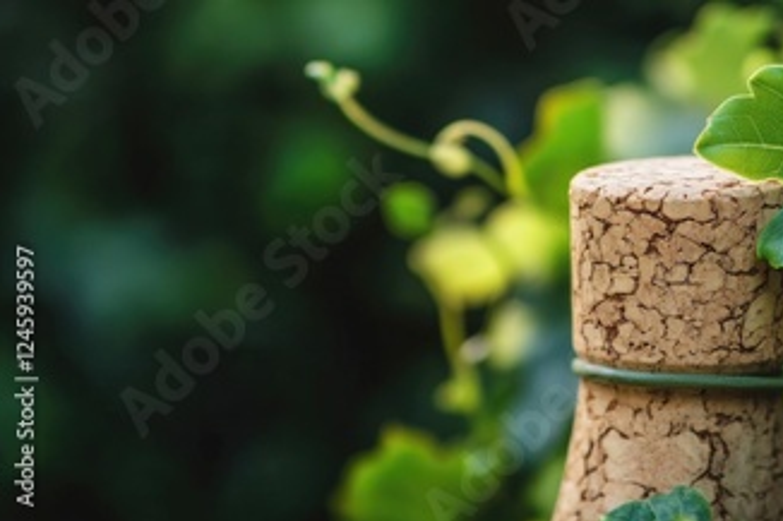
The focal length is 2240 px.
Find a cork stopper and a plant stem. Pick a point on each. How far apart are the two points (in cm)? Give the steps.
Cork stopper: at (676, 270), depth ≈ 28.8 cm
Plant stem: at (445, 133), depth ≈ 38.9 cm
Difference in the image plane ≈ 4.3 cm
Depth difference = 38.9 - 28.8 = 10.1 cm
Straight-line distance = √(difference in the image plane² + depth difference²) = √(4.3² + 10.1²) = 11.0 cm
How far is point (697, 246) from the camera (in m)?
0.29
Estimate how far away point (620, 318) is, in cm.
29.2
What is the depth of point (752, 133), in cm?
28.8
